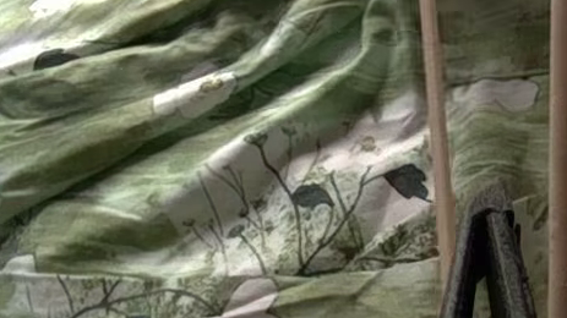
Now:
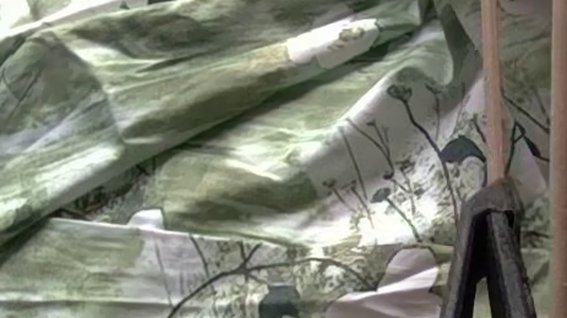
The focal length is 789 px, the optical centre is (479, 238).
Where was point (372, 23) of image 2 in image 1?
[231, 75]
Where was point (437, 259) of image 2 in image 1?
[278, 287]
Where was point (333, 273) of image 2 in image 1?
[184, 302]
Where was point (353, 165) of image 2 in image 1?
[210, 205]
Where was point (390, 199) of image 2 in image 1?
[243, 235]
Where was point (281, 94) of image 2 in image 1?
[148, 146]
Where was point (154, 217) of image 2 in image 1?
[27, 261]
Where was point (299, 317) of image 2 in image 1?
out of view
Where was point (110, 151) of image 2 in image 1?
out of view
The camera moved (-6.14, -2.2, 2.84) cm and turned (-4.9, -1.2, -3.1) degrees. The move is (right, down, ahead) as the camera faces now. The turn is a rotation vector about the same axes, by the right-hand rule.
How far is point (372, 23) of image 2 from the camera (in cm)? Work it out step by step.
Same point in image 1: (231, 75)
Lens distortion: small
Without the rotation = (231, 75) rotated by (4.9, 1.2, 3.1) degrees = (255, -9)
Parallax in x = 255 - 372 = -117 px
Pixels from centre = 255 - 479 = -224 px
Depth = (focal length × move right - pixels from centre × move ahead) / parallax = (789 × (-6.14) - (-224) × 2.84) / (-117) = (-4844.46 - (-636.16)) / (-117) = -4208.3 / (-117) = 36.0 cm
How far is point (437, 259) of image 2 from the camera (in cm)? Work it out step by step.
Same point in image 1: (278, 287)
Lens distortion: small
Without the rotation = (278, 287) rotated by (4.9, 1.2, 3.1) degrees = (295, 209)
Parallax in x = 295 - 437 = -142 px
Pixels from centre = 295 - 479 = -184 px
Depth = (focal length × move right - pixels from centre × move ahead) / parallax = (789 × (-6.14) - (-184) × 2.84) / (-142) = (-4844.46 - (-522.56)) / (-142) = -4321.9 / (-142) = 30.4 cm
